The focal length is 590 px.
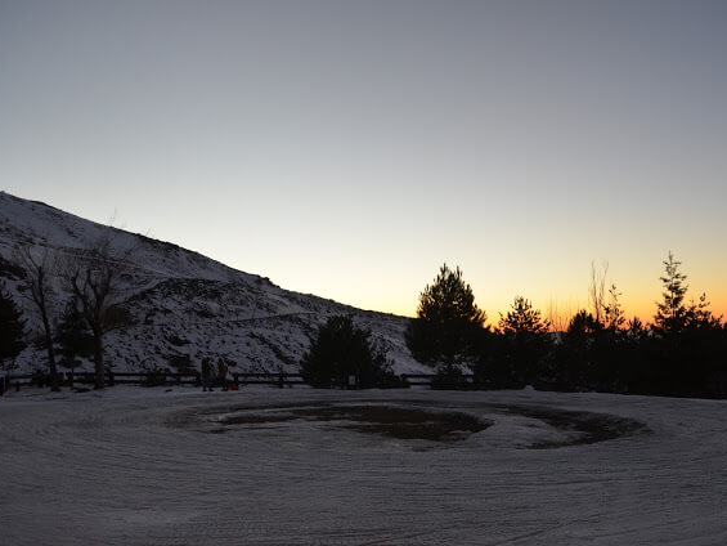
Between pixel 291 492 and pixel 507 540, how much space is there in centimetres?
368

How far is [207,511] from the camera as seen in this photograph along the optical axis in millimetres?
7866

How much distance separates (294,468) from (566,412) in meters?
13.9

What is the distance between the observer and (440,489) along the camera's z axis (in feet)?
29.6

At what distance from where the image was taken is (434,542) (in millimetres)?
6430

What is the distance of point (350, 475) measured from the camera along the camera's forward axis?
10198mm

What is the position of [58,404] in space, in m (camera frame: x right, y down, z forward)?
(-13.02, 5.65, 25.52)

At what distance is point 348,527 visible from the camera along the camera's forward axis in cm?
702

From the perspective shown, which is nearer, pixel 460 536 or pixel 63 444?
pixel 460 536

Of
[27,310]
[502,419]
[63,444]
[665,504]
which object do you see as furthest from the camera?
[27,310]

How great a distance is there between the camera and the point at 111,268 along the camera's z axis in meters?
39.2

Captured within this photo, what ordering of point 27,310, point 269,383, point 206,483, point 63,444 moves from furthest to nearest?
1. point 27,310
2. point 269,383
3. point 63,444
4. point 206,483

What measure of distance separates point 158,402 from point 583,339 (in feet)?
99.3

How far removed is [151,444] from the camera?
46.1 feet

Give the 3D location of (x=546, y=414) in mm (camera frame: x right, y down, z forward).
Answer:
(6713, 5184, 21339)

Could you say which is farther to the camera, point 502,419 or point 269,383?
point 269,383

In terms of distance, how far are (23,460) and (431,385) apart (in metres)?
27.7

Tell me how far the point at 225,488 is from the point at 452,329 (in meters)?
36.5

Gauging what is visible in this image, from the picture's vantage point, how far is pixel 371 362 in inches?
1570

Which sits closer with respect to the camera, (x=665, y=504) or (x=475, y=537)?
(x=475, y=537)

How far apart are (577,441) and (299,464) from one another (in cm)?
740

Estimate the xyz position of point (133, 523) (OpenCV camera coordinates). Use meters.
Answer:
(-2.85, 3.10, 7.36)

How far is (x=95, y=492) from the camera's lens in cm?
908
